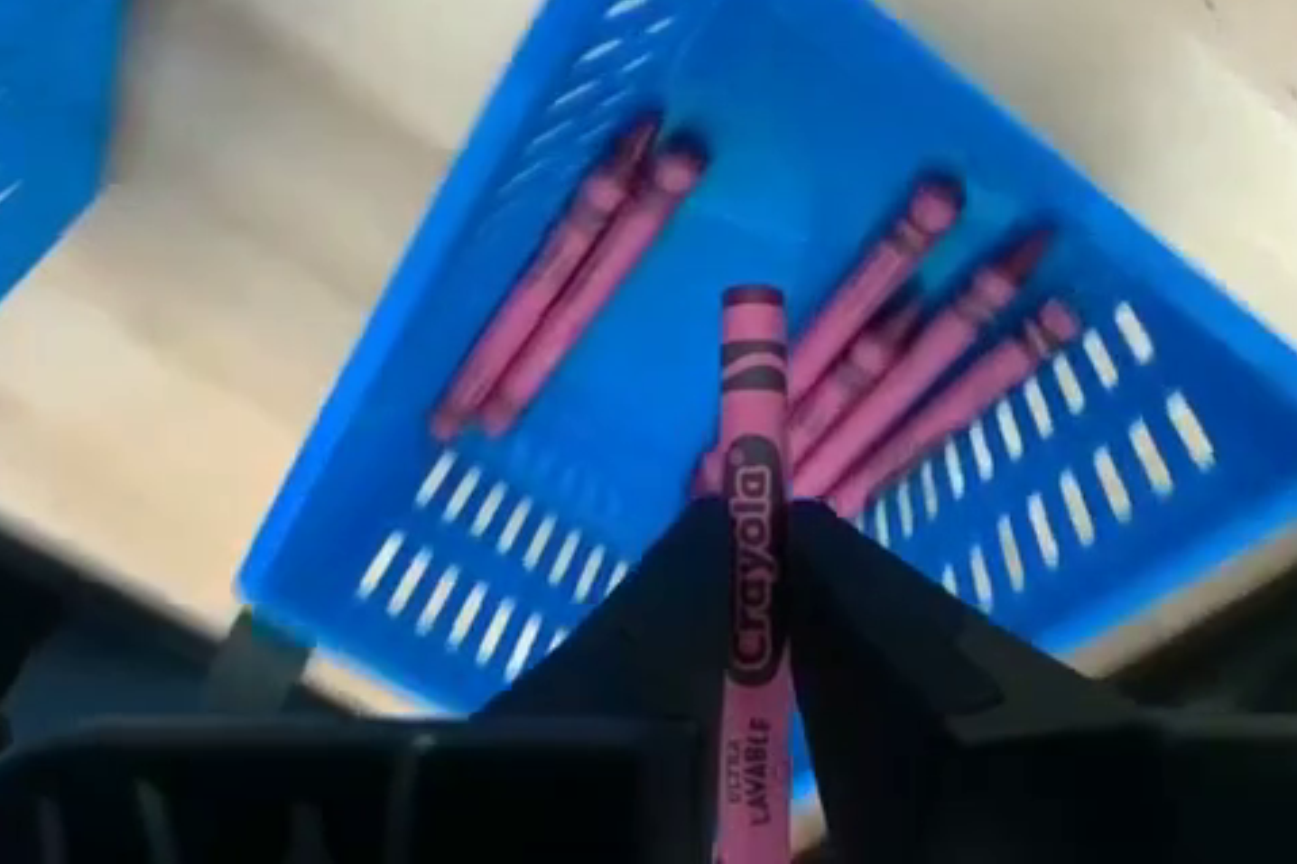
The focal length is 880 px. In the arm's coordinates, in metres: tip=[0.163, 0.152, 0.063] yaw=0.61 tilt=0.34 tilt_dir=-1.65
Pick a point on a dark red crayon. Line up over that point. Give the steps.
Dark red crayon: at (754, 781)
Spot straight below the gripper: (817, 267)
Error right in the picture ~ 0.004 m
Error up in the picture ~ -0.009 m
Picture right, in the arm's axes = (cos(yaw), sin(yaw)) = (cos(0.61), sin(0.61)) = (0.820, 0.573)
Picture up, in the arm's axes = (-sin(yaw), cos(yaw)) = (-0.573, 0.820)
Move = error right * picture right + error up * picture up = 0.004 * (0.820, 0.573) + (-0.009) * (-0.573, 0.820) = (0.008, -0.005) m
New position = tip + move = (0.163, 0.152) + (0.008, -0.005) = (0.171, 0.147) m
Length of the move = sqrt(0.008**2 + (-0.005)**2) = 0.009 m
Lined up already (within 0.02 m)? 0.009 < 0.02, so yes
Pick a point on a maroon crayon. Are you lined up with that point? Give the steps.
Maroon crayon: at (1014, 358)
Spot straight below the gripper: (817, 267)
Error right in the picture ~ 0.037 m
Error up in the picture ~ -0.011 m
Picture right, in the arm's axes = (cos(yaw), sin(yaw)) = (cos(0.61), sin(0.61)) = (0.820, 0.573)
Picture up, in the arm's axes = (-sin(yaw), cos(yaw)) = (-0.573, 0.820)
Move = error right * picture right + error up * picture up = 0.037 * (0.820, 0.573) + (-0.011) * (-0.573, 0.820) = (0.037, 0.012) m
New position = tip + move = (0.163, 0.152) + (0.037, 0.012) = (0.200, 0.164) m
Length of the move = sqrt(0.037**2 + 0.012**2) = 0.039 m
Lined up (within 0.02 m)? 0.039 >= 0.02, so no
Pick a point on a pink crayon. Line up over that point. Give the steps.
Pink crayon: at (605, 190)
Spot straight below the gripper: (817, 267)
Error right in the picture ~ -0.039 m
Error up in the picture ~ 0.015 m
Picture right, in the arm's axes = (cos(yaw), sin(yaw)) = (cos(0.61), sin(0.61)) = (0.820, 0.573)
Picture up, in the arm's axes = (-sin(yaw), cos(yaw)) = (-0.573, 0.820)
Move = error right * picture right + error up * picture up = -0.039 * (0.820, 0.573) + 0.015 * (-0.573, 0.820) = (-0.041, -0.010) m
New position = tip + move = (0.163, 0.152) + (-0.041, -0.010) = (0.122, 0.142) m
Length of the move = sqrt((-0.041)**2 + (-0.010)**2) = 0.042 m
Lined up already (within 0.02 m)? 0.042 >= 0.02, so no
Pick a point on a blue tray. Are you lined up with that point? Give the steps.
Blue tray: at (434, 562)
Spot straight below the gripper: (817, 267)
Error right in the picture ~ -0.074 m
Error up in the picture ~ -0.063 m
Picture right, in the arm's axes = (cos(yaw), sin(yaw)) = (cos(0.61), sin(0.61)) = (0.820, 0.573)
Picture up, in the arm's axes = (-sin(yaw), cos(yaw)) = (-0.573, 0.820)
Move = error right * picture right + error up * picture up = -0.074 * (0.820, 0.573) + (-0.063) * (-0.573, 0.820) = (-0.025, -0.094) m
New position = tip + move = (0.163, 0.152) + (-0.025, -0.094) = (0.138, 0.058) m
Length of the move = sqrt((-0.025)**2 + (-0.094)**2) = 0.097 m
Lined up (within 0.02 m)? 0.097 >= 0.02, so no
